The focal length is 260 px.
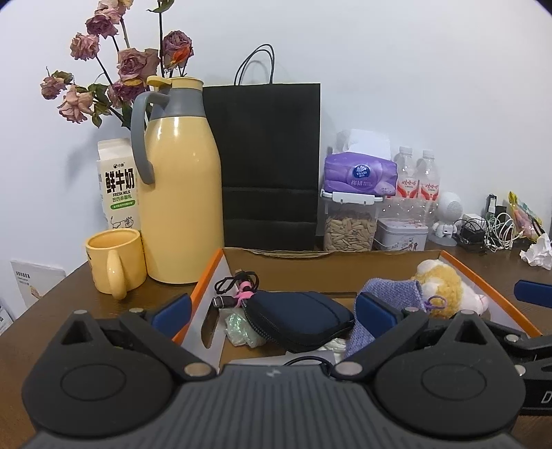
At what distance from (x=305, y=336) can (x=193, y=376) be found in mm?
138

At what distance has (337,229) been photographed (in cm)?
47.8

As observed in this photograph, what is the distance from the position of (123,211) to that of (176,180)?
0.186m

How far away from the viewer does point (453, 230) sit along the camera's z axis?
56.4 cm

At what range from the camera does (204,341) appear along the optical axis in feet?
0.686

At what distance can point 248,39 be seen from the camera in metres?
0.476

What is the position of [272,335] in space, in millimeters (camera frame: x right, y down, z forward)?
(-2, 80, 188)

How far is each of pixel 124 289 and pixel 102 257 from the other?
59mm

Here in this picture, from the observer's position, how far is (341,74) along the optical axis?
500 millimetres

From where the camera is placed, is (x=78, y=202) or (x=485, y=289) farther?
(x=78, y=202)

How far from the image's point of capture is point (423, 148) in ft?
1.783

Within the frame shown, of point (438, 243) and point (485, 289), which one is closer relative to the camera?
point (485, 289)

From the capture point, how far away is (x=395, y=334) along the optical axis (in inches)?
2.96

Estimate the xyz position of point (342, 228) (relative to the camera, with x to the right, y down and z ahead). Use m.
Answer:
(0.128, -0.005, 0.475)

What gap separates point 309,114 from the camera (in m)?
0.426

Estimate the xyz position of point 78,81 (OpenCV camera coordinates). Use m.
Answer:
(-0.569, -0.434, 0.487)

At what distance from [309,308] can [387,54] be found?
2.002 feet

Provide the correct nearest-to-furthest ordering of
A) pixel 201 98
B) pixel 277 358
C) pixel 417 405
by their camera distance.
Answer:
pixel 417 405 < pixel 277 358 < pixel 201 98

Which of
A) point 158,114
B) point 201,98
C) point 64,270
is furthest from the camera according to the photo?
point 64,270

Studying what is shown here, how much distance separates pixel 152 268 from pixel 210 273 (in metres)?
0.161

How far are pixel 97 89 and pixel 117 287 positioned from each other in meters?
0.411

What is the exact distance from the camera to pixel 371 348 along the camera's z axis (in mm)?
68

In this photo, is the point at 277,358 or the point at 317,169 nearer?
the point at 277,358
